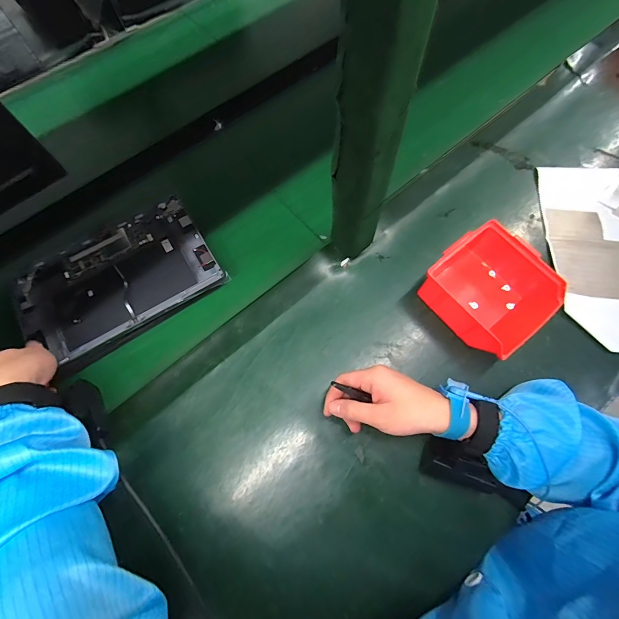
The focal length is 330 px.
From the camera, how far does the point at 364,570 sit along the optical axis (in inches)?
13.93

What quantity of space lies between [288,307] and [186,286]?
0.139 meters

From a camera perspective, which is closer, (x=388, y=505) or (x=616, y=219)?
(x=388, y=505)

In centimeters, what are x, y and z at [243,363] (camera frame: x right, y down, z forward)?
(-8.4, 6.9, 41.9)

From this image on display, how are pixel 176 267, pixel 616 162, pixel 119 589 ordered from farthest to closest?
pixel 616 162
pixel 176 267
pixel 119 589

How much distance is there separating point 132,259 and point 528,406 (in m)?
0.520

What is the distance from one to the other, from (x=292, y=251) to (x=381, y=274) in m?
0.139

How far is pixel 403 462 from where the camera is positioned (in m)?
0.384

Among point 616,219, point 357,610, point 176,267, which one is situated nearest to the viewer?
point 357,610

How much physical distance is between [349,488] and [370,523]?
1.61 inches

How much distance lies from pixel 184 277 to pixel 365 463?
1.087 ft

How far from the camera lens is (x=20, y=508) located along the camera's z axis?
23.9 cm

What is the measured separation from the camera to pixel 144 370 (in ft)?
1.389

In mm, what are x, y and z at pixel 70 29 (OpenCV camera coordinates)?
(-479, -561, 657)

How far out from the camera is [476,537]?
373mm

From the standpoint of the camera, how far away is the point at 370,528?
14.37 inches

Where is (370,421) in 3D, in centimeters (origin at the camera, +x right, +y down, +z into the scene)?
(6.3, 11.6, 33.9)

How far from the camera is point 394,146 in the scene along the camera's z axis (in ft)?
0.986

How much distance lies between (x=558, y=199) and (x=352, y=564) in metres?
0.618

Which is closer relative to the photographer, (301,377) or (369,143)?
(369,143)

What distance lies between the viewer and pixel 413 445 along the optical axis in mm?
387

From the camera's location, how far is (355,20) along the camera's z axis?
0.208 m

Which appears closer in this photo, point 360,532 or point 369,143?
point 369,143
